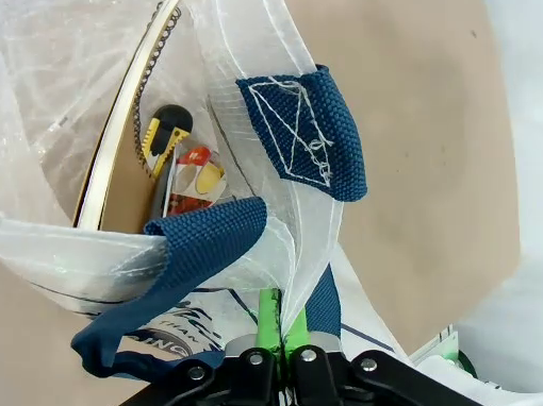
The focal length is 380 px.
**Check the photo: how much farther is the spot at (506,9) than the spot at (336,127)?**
482 mm.

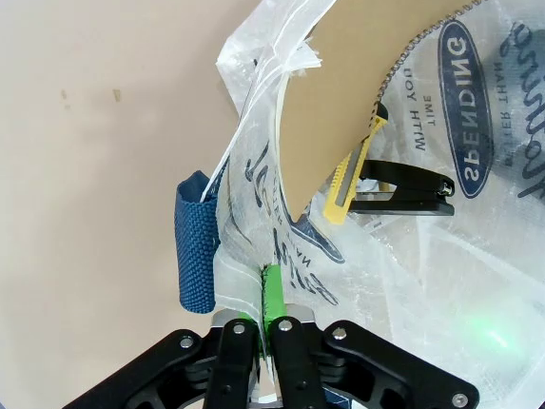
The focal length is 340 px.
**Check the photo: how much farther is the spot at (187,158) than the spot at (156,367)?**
239 mm.

